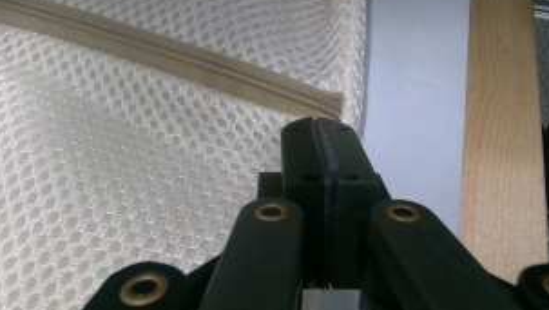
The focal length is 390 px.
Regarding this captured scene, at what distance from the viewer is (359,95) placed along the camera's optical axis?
0.433 ft

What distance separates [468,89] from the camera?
0.140 m

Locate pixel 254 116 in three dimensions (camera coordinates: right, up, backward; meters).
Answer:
(-0.006, 0.012, -0.128)

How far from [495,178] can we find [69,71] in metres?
0.145

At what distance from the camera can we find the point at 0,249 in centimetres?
10.9

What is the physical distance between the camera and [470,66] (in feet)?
0.477

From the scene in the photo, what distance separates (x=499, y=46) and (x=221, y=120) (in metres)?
0.112

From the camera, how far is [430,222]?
0.070 metres

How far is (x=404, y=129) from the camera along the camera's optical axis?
0.425ft

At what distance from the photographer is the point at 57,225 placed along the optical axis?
112mm

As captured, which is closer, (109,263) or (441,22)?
(109,263)

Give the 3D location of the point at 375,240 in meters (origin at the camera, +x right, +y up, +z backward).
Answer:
(0.018, -0.015, -0.069)

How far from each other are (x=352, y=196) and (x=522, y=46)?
0.122m

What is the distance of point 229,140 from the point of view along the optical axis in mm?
125

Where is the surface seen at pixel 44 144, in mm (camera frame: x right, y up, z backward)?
(-70, 3, -122)

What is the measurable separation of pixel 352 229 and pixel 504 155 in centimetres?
8.2

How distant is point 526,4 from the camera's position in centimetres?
16.3

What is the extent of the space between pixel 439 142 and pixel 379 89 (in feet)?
0.090

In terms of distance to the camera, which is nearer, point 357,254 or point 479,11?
point 357,254
